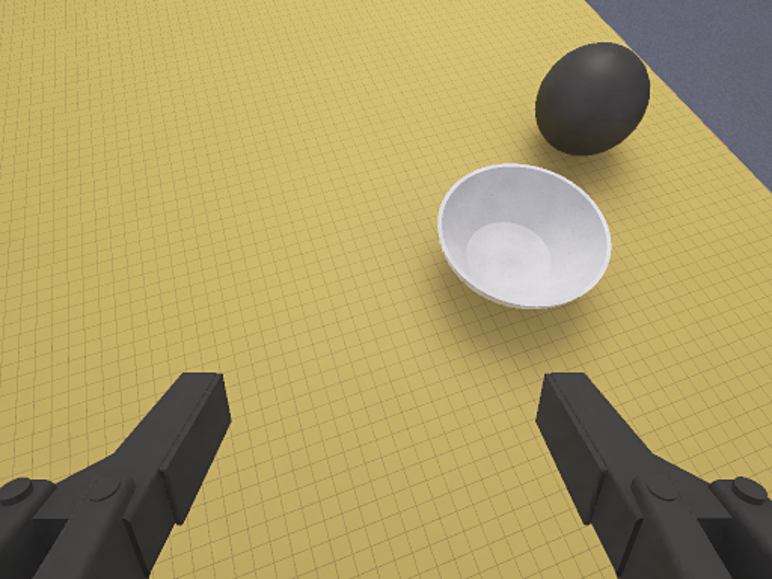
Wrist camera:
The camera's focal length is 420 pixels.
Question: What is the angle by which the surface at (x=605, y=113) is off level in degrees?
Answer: 63°

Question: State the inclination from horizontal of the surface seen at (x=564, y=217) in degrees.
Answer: 55°

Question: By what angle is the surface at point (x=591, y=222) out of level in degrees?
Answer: 70°

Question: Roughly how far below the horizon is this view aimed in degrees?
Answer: 63°

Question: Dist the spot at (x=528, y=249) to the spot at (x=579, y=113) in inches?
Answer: 3.4 in

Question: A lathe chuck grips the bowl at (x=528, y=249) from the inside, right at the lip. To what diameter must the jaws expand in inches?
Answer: 3.5 in

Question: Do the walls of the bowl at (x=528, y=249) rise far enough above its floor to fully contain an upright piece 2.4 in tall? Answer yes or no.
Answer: no

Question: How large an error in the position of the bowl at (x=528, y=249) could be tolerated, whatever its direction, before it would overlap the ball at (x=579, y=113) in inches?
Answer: 1.4 in

